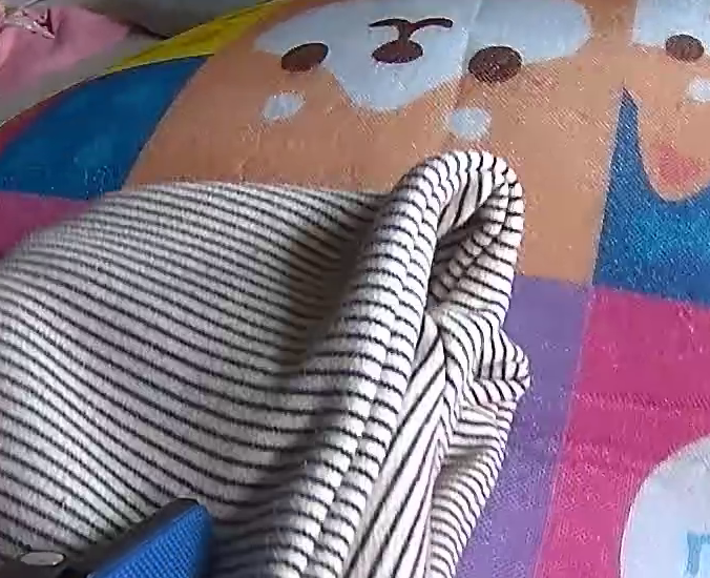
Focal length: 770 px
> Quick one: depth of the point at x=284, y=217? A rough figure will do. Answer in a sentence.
The point at x=284, y=217 lies at roughly 19 cm from the camera.
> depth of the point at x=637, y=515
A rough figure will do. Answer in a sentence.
Seen from the camera, the point at x=637, y=515 lies at a depth of 22 cm.
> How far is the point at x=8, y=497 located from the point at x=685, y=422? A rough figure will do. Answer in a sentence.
A straight line from the point at x=8, y=497 to the point at x=685, y=422 would be 20 cm long.
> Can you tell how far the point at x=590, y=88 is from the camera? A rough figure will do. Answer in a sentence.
Seen from the camera, the point at x=590, y=88 lies at a depth of 30 cm.
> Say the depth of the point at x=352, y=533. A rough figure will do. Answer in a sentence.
In camera coordinates, the point at x=352, y=533 has a depth of 14 cm.
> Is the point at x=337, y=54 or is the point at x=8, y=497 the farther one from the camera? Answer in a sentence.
Of the two, the point at x=337, y=54 and the point at x=8, y=497, the farther is the point at x=337, y=54.
